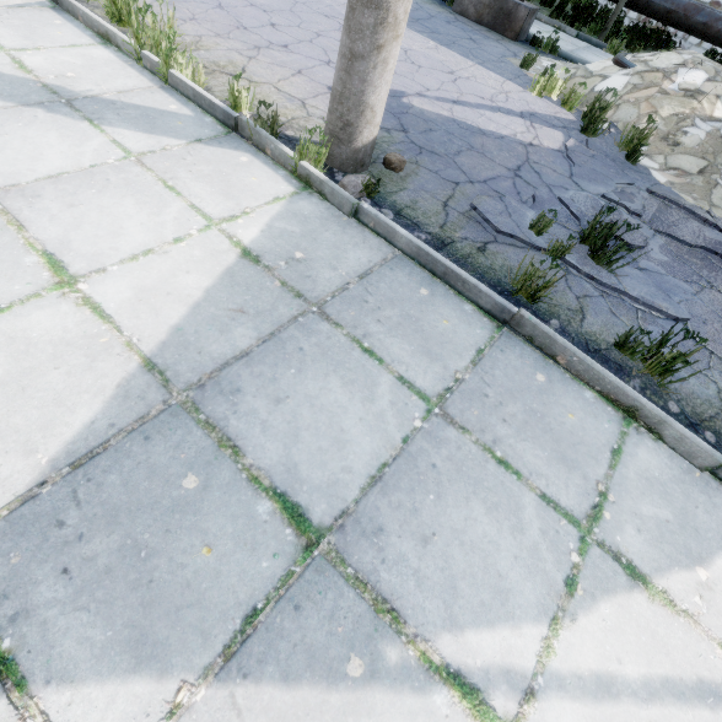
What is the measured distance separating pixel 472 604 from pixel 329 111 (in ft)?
12.1

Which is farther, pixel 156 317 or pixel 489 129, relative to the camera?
pixel 489 129

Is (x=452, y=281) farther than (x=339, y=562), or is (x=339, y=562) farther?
(x=452, y=281)

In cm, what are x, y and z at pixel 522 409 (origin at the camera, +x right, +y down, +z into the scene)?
(101, 30, 250)

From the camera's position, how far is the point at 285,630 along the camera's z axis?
1553 millimetres

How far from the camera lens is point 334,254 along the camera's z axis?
292 cm

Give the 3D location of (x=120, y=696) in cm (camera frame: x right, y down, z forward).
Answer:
(-81, 113, 133)

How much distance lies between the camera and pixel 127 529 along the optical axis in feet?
5.25

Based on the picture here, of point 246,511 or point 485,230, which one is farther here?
point 485,230

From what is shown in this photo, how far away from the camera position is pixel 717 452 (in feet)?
8.22

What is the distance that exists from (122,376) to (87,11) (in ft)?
15.3

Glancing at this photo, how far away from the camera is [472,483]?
83.5 inches

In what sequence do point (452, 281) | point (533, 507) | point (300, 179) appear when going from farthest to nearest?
point (300, 179) → point (452, 281) → point (533, 507)

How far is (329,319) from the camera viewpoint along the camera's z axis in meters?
2.53

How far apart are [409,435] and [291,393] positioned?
0.69 m

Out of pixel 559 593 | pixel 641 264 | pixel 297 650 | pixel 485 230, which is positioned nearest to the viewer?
pixel 297 650

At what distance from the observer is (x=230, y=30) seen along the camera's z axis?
5.05 meters

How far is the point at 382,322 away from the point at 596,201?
11.9 feet

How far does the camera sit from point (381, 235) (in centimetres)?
317

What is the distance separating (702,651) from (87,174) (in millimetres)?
4563

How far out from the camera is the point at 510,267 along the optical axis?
134 inches

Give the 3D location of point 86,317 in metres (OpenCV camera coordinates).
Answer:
(-1.51, -0.24, 2.10)

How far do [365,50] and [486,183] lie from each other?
1915mm
